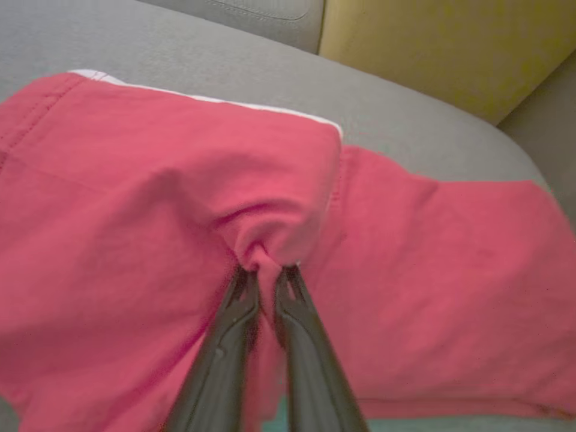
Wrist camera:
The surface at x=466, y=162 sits 32.6 cm from the camera.
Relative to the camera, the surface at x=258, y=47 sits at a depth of 34.6 cm.
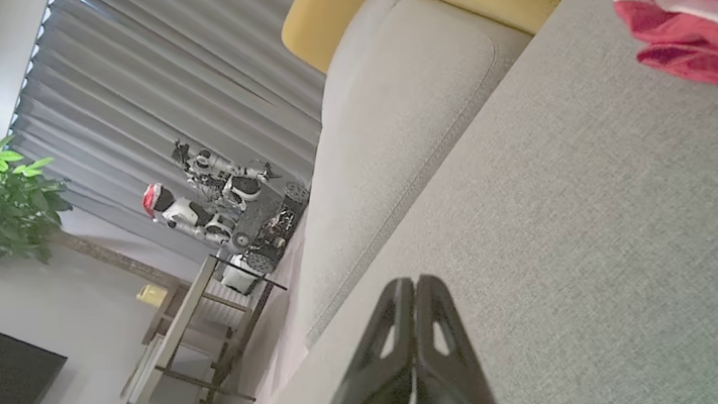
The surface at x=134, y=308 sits 357.9 cm from the camera.
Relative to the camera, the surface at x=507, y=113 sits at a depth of 36.9 cm.
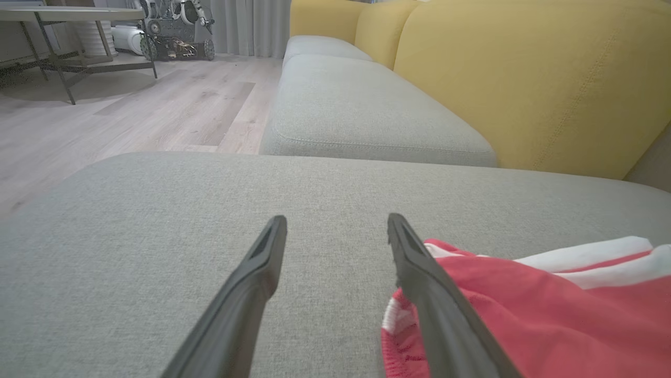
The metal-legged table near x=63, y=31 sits 213.4 cm from the camera.
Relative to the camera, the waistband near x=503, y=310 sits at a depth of 15.8 cm.
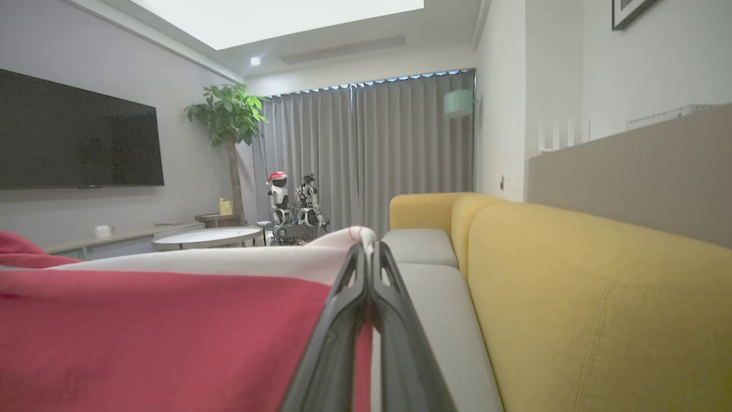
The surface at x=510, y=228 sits 76.3 cm from the camera.
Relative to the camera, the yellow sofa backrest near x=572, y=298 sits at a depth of 37.6 cm.
